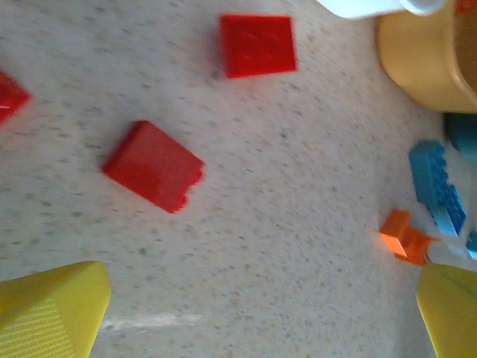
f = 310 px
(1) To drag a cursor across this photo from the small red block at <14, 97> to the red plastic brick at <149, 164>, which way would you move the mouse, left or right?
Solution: right
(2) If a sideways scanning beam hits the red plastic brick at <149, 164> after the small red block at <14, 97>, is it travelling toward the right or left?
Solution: right
